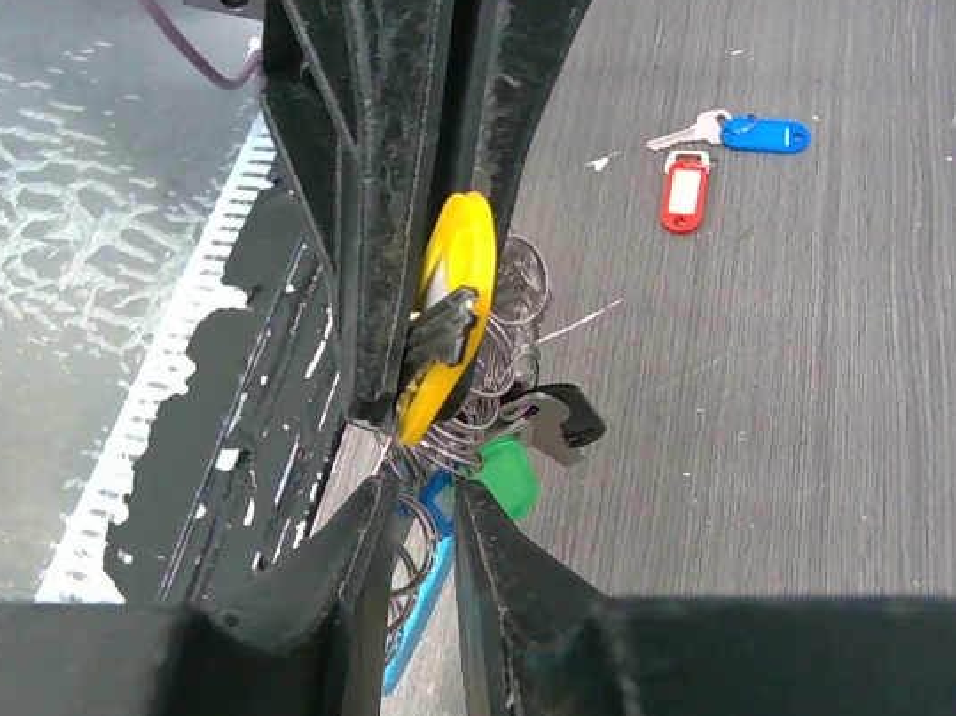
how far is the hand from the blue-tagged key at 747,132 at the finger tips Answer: 36.3 centimetres
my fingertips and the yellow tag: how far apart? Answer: 7.4 centimetres
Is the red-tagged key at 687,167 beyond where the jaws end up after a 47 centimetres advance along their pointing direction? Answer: no
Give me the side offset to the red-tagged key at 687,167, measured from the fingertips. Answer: 14.8 centimetres right
